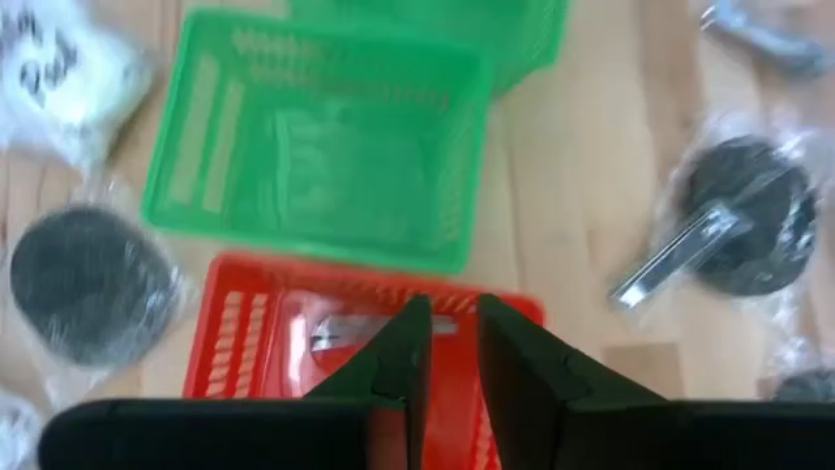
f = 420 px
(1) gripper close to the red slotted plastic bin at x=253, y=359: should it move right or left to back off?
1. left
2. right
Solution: 2
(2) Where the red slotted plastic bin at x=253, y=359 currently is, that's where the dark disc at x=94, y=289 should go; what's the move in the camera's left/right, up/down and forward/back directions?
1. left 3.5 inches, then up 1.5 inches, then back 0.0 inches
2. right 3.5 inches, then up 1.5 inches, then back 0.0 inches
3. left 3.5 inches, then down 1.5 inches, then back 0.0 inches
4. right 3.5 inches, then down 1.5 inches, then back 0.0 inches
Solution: 4
